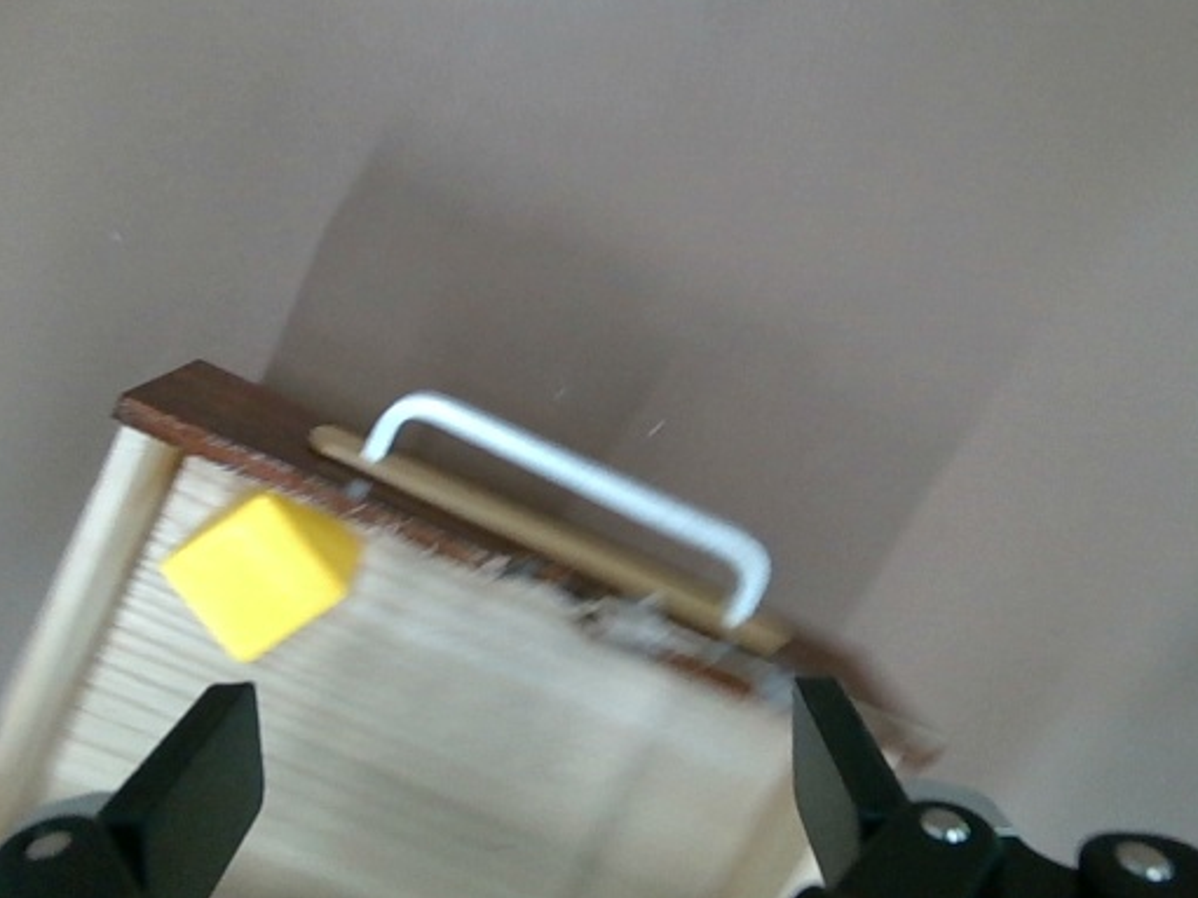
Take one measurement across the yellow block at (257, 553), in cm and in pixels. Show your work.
Actual size ~ 5.1 cm
Opposite edges: (223, 511), (312, 620)
Size in pixels = sqrt((312 - 223)**2 + (620 - 511)**2) = 141 px
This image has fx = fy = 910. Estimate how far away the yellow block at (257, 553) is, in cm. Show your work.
Distance from the camera = focal length * actual size / size in pixels = 910 * 5.1 / 141 = 32.9 cm
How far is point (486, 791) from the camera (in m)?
0.406
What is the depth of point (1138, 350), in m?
0.481
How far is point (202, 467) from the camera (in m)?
0.367
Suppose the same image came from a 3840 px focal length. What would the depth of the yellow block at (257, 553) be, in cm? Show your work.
Distance from the camera = focal length * actual size / size in pixels = 3840 * 5.1 / 141 = 138.9 cm
